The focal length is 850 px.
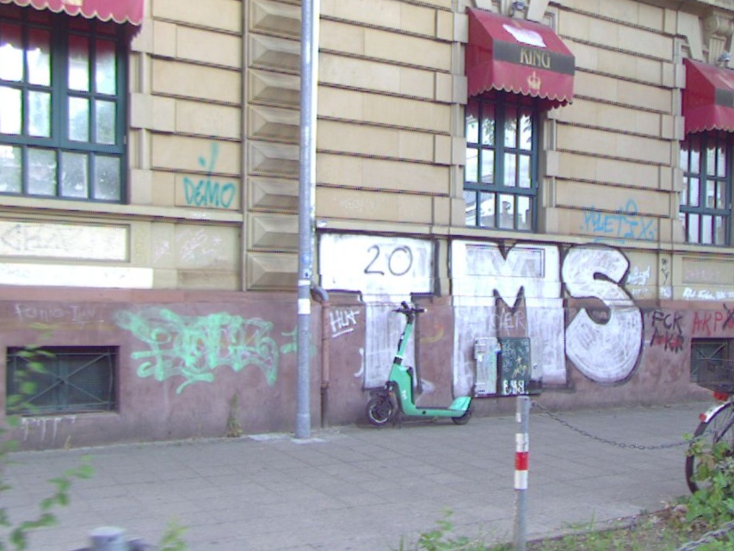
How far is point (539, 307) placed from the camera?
9824 mm

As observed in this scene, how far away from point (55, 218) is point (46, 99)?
970 mm

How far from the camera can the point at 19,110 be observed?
7215 mm

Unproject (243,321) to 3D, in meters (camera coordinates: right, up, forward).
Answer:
(-1.15, -0.42, 7.91)

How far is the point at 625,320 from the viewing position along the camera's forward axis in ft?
34.4

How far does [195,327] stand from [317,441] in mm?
1471

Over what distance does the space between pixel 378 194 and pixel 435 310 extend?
1335 mm

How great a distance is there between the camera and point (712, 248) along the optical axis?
1145 cm

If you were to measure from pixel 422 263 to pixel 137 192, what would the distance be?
3131 mm

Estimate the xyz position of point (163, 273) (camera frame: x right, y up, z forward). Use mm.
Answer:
(-1831, 12, 7652)

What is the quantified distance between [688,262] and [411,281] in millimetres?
4405

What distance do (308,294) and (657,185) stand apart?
5.27 meters

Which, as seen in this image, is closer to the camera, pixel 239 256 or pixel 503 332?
pixel 239 256

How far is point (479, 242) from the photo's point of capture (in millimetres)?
9525

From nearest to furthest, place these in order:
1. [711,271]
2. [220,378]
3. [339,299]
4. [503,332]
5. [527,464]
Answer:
[527,464] → [220,378] → [339,299] → [503,332] → [711,271]

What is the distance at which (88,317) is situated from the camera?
283 inches

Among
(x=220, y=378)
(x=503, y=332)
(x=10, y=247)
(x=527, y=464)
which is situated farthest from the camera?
(x=503, y=332)

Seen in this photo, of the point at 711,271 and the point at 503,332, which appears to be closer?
the point at 503,332

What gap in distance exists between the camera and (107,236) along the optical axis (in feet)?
24.5

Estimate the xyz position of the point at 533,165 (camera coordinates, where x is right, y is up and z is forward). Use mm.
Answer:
(1960, 1229, 9991)

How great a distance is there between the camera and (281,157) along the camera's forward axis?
26.6 feet

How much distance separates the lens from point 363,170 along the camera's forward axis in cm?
874
